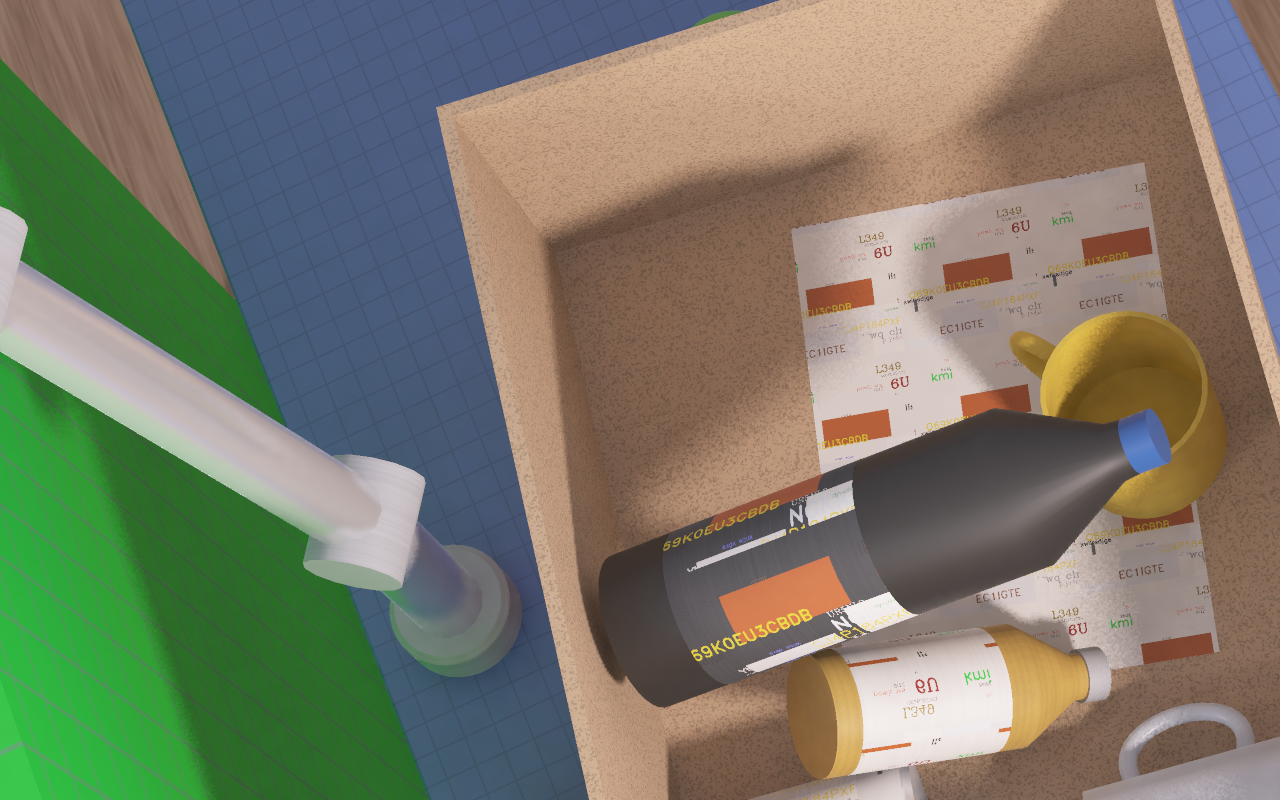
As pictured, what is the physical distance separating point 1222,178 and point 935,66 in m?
0.248

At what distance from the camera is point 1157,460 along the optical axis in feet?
7.214

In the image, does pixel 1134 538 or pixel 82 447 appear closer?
pixel 1134 538

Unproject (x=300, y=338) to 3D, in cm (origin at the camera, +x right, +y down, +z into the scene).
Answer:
(-20.4, -3.7, 257.0)

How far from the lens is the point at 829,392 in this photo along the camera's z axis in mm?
2474

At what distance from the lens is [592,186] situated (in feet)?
8.099

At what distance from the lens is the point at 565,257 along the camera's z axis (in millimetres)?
2542

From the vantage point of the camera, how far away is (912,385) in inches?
96.95

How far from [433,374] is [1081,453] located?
0.490 m

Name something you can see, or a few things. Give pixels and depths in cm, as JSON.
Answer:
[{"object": "mug", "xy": [1131, 381], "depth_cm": 242.7}]

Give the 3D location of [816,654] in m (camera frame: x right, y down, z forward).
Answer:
(0.095, 0.137, 2.296)

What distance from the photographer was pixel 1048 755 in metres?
2.374

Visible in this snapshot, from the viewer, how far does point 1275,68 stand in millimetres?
3147

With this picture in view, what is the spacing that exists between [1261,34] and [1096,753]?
0.940 metres

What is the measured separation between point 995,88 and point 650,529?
12.73 inches

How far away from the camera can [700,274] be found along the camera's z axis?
251.7 centimetres

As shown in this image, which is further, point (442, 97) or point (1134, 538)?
point (442, 97)

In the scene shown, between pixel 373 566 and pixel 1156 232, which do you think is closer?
pixel 373 566
